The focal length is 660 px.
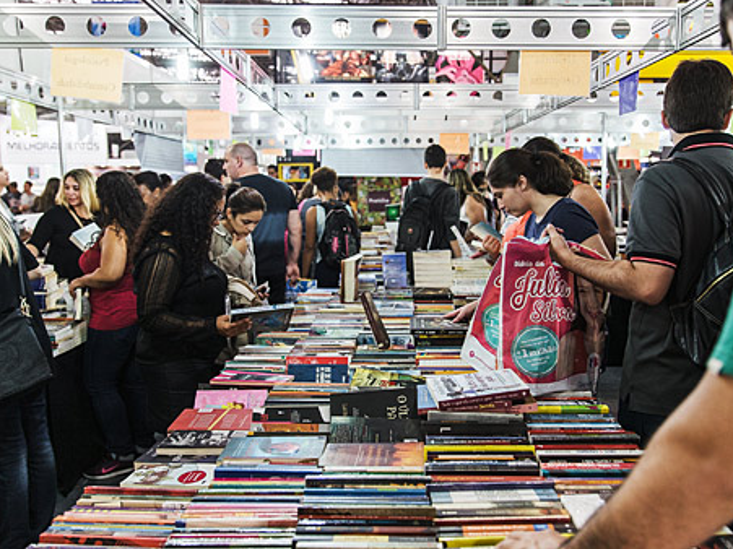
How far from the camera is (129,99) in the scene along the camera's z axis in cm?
657

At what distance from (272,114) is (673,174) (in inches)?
268

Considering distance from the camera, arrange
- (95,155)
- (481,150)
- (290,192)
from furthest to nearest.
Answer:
1. (481,150)
2. (95,155)
3. (290,192)

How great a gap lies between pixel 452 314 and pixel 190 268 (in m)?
1.27

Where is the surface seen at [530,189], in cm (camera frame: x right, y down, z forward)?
(68, -36, 274)

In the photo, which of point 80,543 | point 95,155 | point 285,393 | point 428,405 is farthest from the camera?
point 95,155

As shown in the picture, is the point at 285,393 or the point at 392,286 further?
the point at 392,286

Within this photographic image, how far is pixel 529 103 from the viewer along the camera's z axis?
6.42 metres

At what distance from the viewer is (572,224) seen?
8.38 ft

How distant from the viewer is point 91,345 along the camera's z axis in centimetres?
388

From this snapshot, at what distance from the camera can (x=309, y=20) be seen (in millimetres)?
3213

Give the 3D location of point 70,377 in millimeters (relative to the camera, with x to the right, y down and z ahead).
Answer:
(-1718, 601, 3959)

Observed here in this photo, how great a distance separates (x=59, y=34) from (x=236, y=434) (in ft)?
8.33

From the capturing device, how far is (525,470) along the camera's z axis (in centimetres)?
142

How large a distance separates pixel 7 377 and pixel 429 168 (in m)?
3.74

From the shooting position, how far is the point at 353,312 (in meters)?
3.38

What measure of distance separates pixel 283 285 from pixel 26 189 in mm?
9831

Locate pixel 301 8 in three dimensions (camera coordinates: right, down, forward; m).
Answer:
(-0.31, -1.27, 3.20)

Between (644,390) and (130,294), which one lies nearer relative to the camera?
(644,390)

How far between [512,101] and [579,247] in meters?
4.92

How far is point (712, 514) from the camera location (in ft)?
2.22

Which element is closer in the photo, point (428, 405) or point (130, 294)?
point (428, 405)

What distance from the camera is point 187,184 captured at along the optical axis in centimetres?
323
